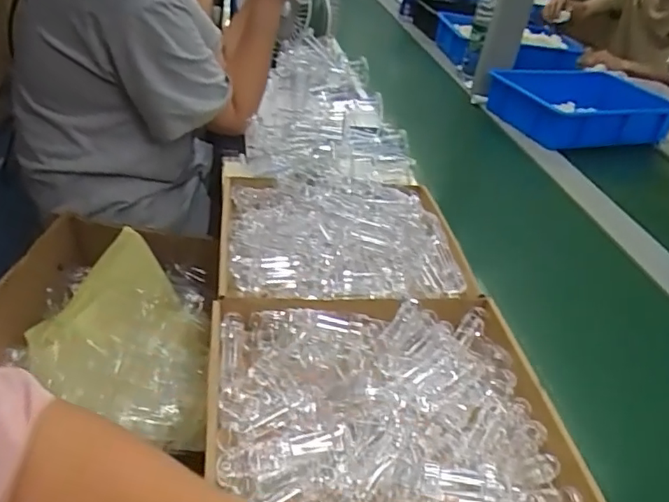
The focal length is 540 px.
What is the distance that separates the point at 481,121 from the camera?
1.403 metres

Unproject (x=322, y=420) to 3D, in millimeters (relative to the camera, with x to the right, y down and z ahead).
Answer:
(-10, 142, 458)

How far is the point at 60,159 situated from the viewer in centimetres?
91.0

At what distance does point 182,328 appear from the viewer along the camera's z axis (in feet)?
2.873

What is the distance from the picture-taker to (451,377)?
1.701ft

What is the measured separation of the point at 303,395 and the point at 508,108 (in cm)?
107.9

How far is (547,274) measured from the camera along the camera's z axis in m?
1.181

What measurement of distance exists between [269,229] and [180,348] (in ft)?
1.049

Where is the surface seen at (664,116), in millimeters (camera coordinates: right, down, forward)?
(797, -325, 1300)

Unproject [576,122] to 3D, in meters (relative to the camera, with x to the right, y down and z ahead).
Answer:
(0.532, -0.283, 1.182)

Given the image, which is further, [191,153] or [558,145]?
[558,145]

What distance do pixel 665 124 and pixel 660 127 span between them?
0.013 meters

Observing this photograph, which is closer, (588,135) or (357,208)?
(357,208)

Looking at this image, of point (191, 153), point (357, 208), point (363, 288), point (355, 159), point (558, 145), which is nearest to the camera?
point (363, 288)

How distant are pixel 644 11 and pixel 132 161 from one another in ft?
6.455

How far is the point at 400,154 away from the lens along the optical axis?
0.952 metres

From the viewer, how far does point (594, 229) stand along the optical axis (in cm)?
104.9

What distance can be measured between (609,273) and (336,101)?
25.42 inches

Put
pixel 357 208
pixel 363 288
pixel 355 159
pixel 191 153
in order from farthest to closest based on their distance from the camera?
1. pixel 191 153
2. pixel 355 159
3. pixel 357 208
4. pixel 363 288

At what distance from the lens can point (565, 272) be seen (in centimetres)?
113.0

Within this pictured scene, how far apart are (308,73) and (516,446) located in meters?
0.782

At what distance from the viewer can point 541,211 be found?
1.183 m

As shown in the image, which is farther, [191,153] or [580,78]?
[580,78]
